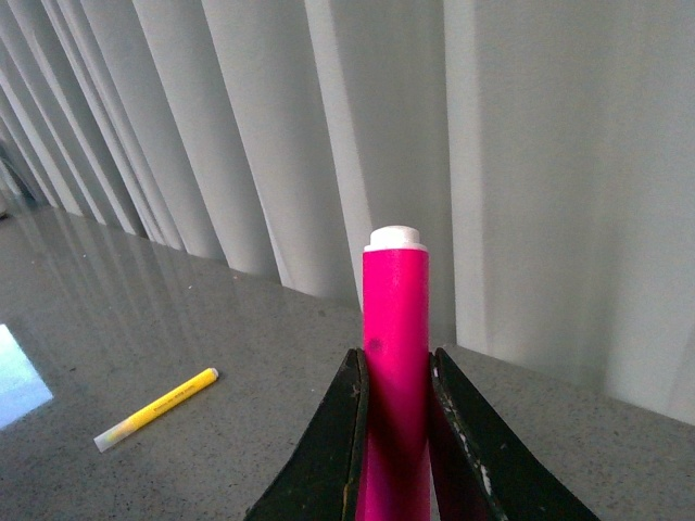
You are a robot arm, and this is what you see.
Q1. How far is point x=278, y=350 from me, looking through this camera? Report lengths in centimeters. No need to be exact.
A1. 54

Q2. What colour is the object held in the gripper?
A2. Bright pink with a white end

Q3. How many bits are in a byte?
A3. Eight bits

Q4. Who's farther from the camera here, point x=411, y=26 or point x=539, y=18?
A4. point x=411, y=26

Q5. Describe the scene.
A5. A dark gripper holds a pink, marker-like cylinder with a white end upright above a grey surface. A yellow pen or marker lies on the surface to the left, near a bright patch at the edge of the view. A pale, pleated curtain hangs behind.

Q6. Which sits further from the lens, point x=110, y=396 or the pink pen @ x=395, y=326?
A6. point x=110, y=396

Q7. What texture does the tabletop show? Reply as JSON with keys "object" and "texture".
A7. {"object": "tabletop", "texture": "speckled"}

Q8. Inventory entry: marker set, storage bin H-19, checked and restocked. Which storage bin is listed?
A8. The listed storage bin is H-19.

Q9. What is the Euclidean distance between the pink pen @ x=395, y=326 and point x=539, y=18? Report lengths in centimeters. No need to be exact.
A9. 31

